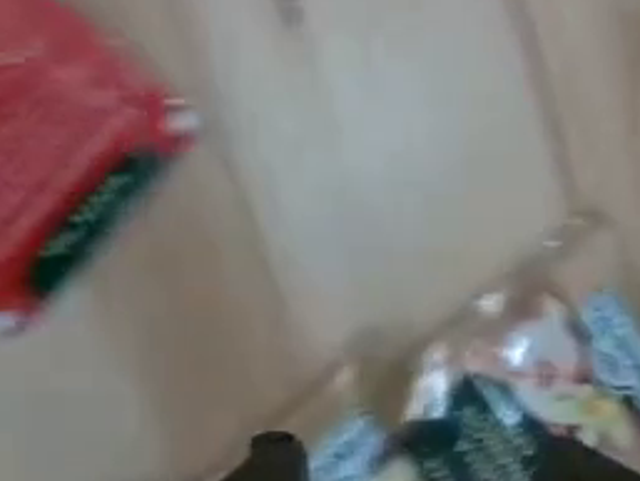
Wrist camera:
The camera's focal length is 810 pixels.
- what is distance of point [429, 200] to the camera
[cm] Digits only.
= 19.9
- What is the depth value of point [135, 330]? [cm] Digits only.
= 18.7
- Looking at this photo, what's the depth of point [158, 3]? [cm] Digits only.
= 19.3
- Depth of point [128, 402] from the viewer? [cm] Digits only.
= 18.6
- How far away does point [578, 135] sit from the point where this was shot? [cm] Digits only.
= 20.6
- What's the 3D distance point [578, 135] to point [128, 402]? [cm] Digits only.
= 12.9
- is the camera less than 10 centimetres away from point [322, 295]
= no
